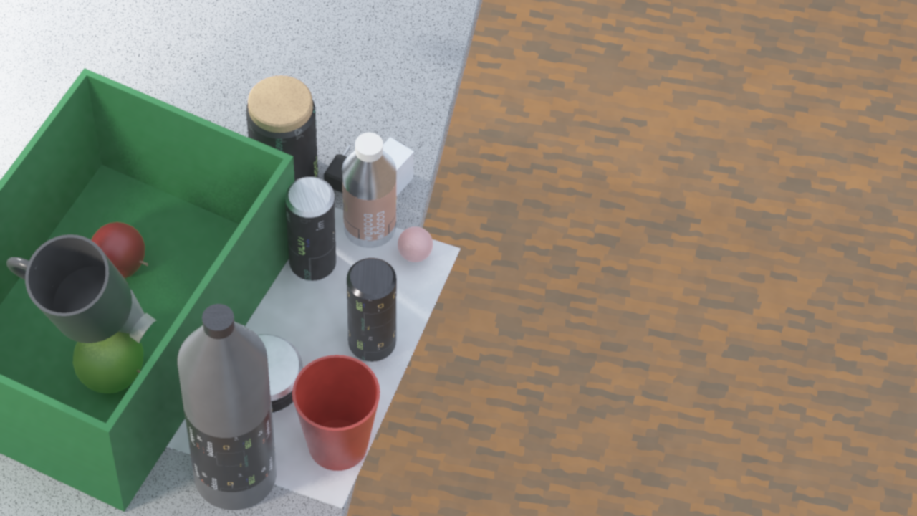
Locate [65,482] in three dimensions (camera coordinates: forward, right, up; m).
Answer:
(2.508, -0.414, -0.237)

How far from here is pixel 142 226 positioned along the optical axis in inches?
105.97

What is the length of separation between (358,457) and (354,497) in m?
0.988

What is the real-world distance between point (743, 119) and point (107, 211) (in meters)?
1.486

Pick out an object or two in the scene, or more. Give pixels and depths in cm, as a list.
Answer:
- bottle (228, 411): 232.8 cm
- jar (285, 121): 260.7 cm

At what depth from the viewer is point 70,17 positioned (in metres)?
2.862

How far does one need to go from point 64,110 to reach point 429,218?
49.39 inches

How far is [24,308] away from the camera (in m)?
2.627

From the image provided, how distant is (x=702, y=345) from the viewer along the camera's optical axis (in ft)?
11.987

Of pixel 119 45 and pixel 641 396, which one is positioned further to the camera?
pixel 641 396

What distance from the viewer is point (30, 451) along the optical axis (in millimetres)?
2485

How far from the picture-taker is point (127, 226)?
2.623 m

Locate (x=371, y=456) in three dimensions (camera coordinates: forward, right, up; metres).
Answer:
(3.532, -0.129, -0.294)

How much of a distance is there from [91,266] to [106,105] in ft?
0.730

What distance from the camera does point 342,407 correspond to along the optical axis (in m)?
2.542

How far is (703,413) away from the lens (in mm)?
3587

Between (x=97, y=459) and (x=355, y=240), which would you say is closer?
(x=97, y=459)
